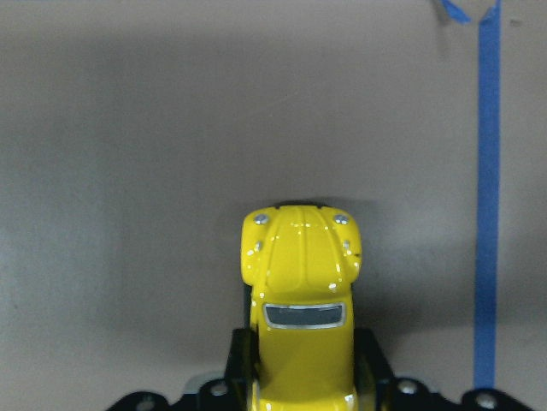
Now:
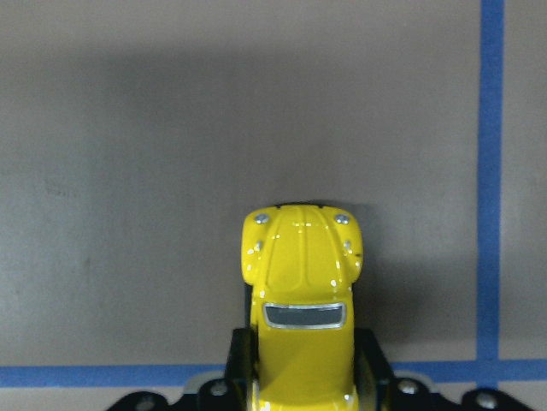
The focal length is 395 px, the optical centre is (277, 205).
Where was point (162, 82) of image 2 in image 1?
[180, 245]
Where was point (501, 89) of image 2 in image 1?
[495, 250]
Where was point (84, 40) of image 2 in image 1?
[105, 206]
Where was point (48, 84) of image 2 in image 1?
[70, 246]
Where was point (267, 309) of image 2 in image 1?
moved
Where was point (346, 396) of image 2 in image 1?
moved
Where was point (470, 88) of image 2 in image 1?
[467, 249]
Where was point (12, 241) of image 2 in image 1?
[36, 392]
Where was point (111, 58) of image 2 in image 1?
[132, 222]
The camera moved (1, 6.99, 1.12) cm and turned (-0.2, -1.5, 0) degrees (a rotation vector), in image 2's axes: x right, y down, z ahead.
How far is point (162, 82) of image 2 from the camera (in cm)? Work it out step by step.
Match in image 1: (180, 245)
Lens distortion: small
Corrected for the turn = (180, 245) rotated by (0.2, 1.5, 0) degrees = (191, 243)
Shift in y = 243 - 82 = 161 px
Pixels from centre = 243 - 205 = 38 px
Depth = (focal length * move down - pixels from centre * move ahead) / shift = (395 * 6.99 - 38 * 1.12) / 161 = (2761.05 - 42.56) / 161 = 2718.49 / 161 = 16.9 cm
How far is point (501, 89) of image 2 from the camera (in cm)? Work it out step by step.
Match in image 1: (495, 250)
Lens distortion: small
Corrected for the turn = (495, 250) rotated by (0.2, 1.5, 0) degrees = (509, 249)
Shift in y = 249 - 89 = 160 px
Pixels from centre = 249 - 205 = 44 px
Depth = (focal length * move down - pixels from centre * move ahead) / shift = (395 * 6.99 - 44 * 1.12) / 160 = (2761.05 - 49.28) / 160 = 2711.77 / 160 = 16.9 cm
